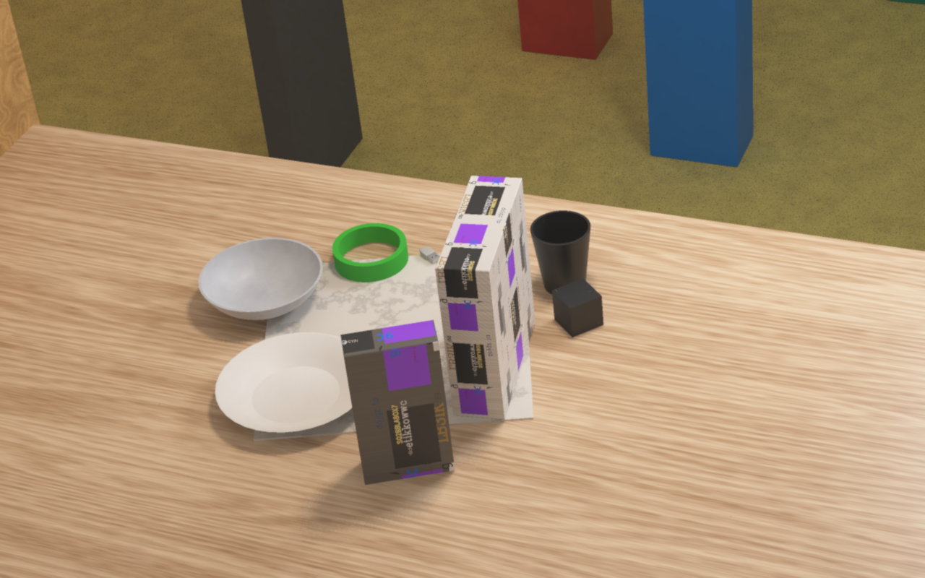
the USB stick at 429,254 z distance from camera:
242cm
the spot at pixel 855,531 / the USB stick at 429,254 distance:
68cm
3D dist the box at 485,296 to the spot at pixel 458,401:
15cm
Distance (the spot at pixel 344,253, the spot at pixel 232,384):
28cm
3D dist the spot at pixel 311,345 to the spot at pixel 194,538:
31cm
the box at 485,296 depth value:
207cm
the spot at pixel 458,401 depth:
217cm
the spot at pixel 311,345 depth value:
228cm
